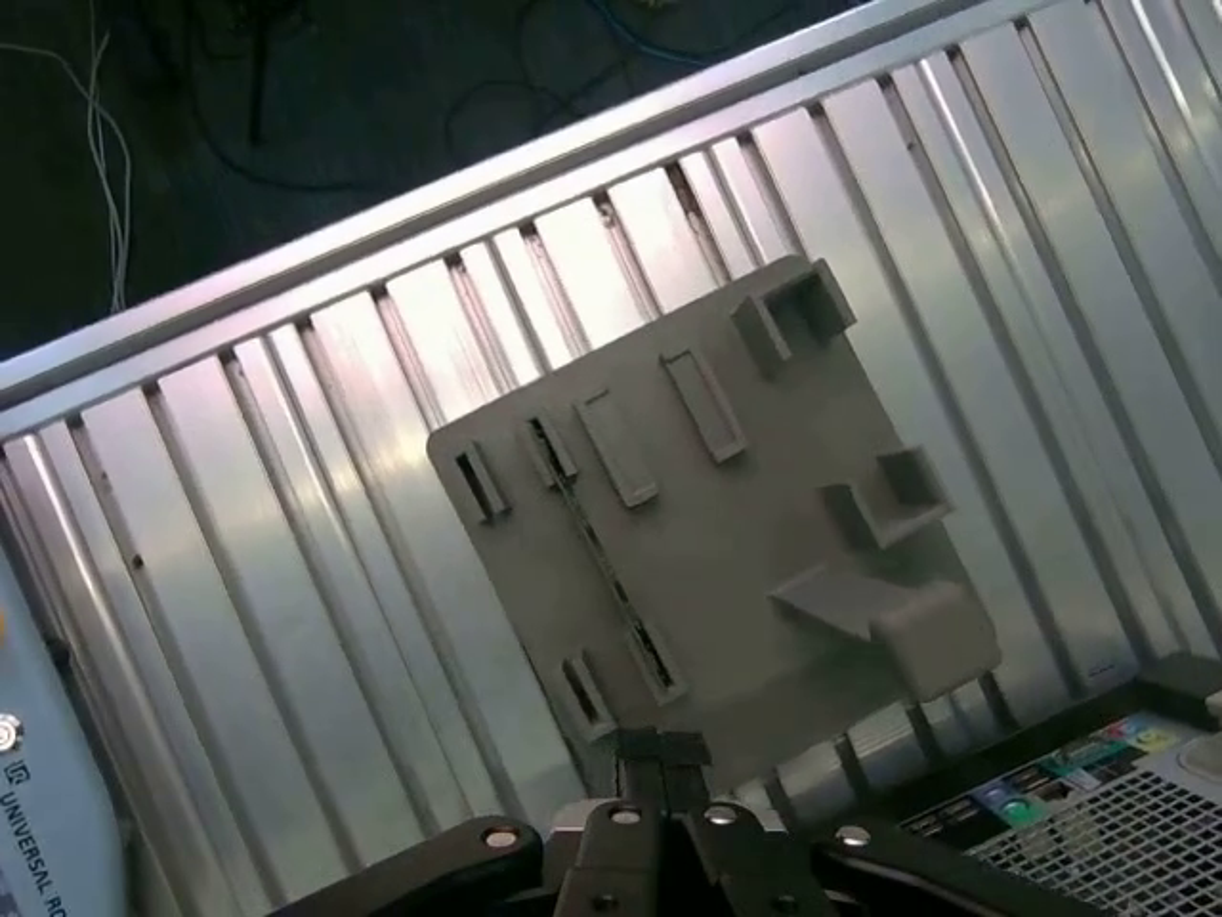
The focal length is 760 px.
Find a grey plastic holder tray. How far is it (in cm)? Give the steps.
Position in the image: (690, 505)
Endpoints: (619, 338), (816, 739)
Apparent size = sqrt((816 - 619)^2 + (739 - 338)^2) = 447 px
True size: about 21.4 cm
Distance = focal length * true size / apparent size = 760 * 21.4 / 447 = 36.4 cm
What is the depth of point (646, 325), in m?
0.366
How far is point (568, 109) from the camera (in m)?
1.196
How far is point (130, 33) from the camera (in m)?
1.181
